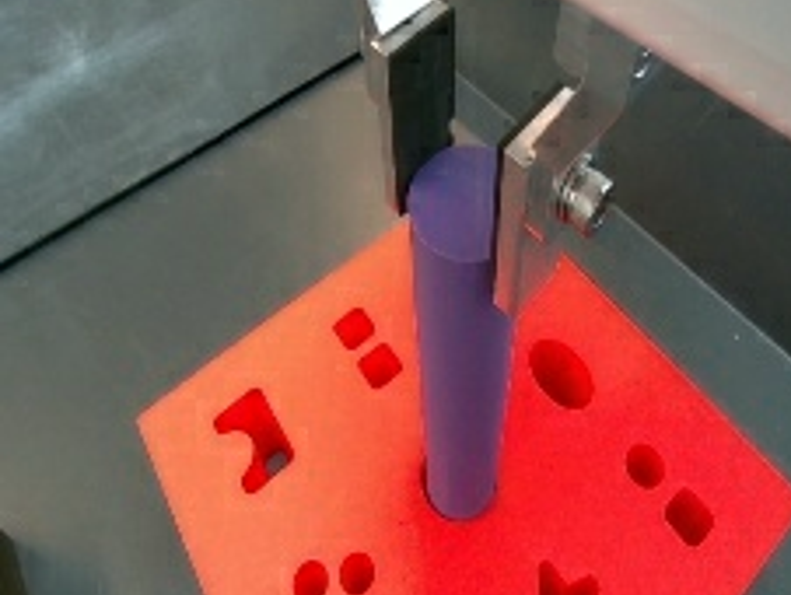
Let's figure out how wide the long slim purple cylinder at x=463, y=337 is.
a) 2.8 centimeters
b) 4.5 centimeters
a
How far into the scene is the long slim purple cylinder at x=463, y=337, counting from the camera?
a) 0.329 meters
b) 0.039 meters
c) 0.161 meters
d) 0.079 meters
c
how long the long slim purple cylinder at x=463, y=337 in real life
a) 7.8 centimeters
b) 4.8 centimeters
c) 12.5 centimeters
c
